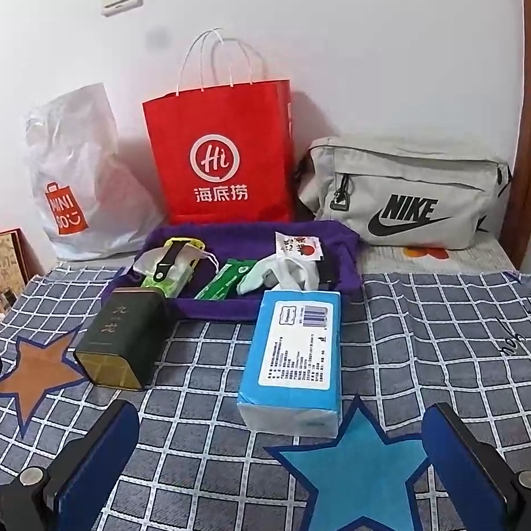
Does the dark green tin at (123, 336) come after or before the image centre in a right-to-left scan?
after
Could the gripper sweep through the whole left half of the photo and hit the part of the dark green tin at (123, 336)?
yes
